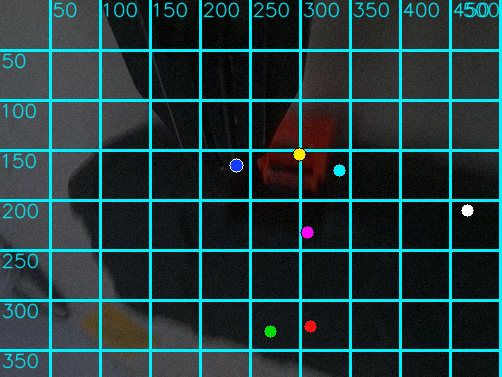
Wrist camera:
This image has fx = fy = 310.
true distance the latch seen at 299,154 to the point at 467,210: 7cm
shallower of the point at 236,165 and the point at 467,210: the point at 236,165
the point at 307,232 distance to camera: 12cm
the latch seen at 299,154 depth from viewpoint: 13cm
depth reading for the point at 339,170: 13cm
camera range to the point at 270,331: 18cm
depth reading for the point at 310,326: 16cm
